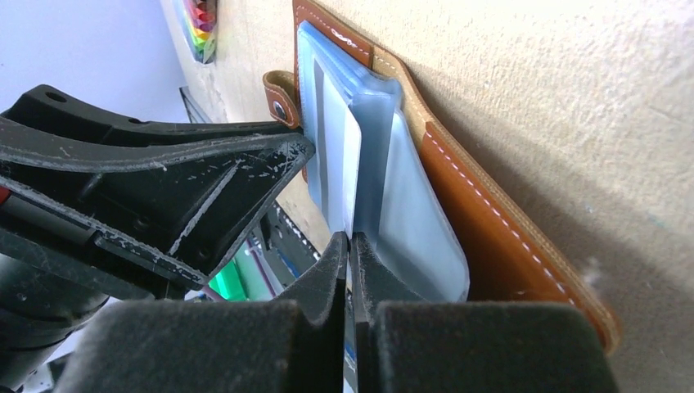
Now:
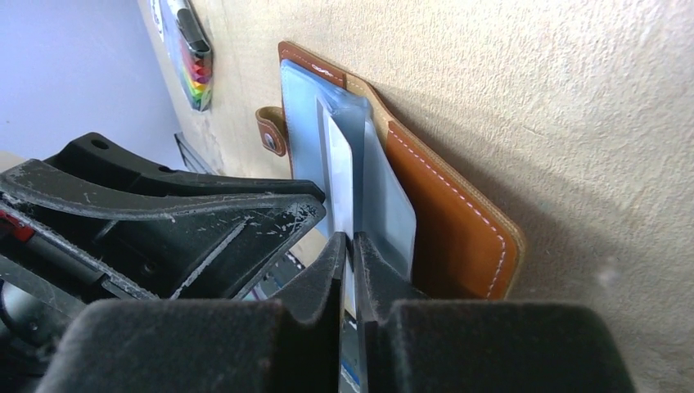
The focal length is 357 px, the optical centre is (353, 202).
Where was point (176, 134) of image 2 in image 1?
[181, 88]
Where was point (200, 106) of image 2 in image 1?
[203, 58]
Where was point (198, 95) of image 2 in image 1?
[201, 45]
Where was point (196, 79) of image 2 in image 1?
[198, 26]
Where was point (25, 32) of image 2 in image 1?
out of view
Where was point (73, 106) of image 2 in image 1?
[70, 51]
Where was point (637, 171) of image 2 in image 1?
out of view
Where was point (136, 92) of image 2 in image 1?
[138, 40]
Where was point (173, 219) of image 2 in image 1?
moved
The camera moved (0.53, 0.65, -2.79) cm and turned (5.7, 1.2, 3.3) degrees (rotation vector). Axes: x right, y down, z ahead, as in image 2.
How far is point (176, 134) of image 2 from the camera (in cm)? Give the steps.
Same point in image 1: (181, 88)
Lens distortion: small
Corrected for the turn = (181, 88) rotated by (-5.7, -1.2, -3.3) degrees = (171, 135)
Disparity in x = 171 - 176 = -5 px, too small to triangulate
Depth ≈ 64.6 cm
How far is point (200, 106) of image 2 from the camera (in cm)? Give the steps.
Same point in image 1: (203, 58)
Lens distortion: small
Corrected for the turn = (203, 58) rotated by (-5.7, -1.2, -3.3) degrees = (192, 105)
Disparity in x = 192 - 200 = -8 px, too small to triangulate
Depth ≈ 35.6 cm
